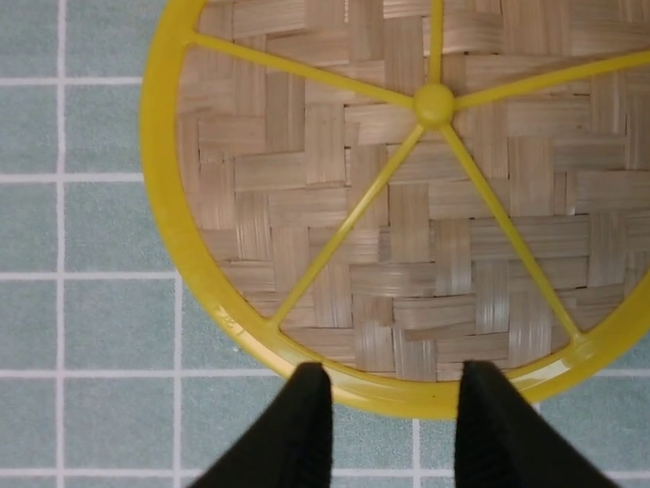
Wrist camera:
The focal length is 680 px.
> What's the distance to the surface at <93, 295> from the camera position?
That's 27.4 cm.
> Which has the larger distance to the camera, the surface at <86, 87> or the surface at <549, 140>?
The surface at <86, 87>.
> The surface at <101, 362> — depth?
The camera is 27.2 cm from the surface at <101, 362>.
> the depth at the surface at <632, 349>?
It's roughly 24.9 cm from the lens.
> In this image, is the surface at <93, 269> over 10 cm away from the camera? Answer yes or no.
Yes.
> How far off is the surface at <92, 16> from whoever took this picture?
Looks like 28.0 cm.
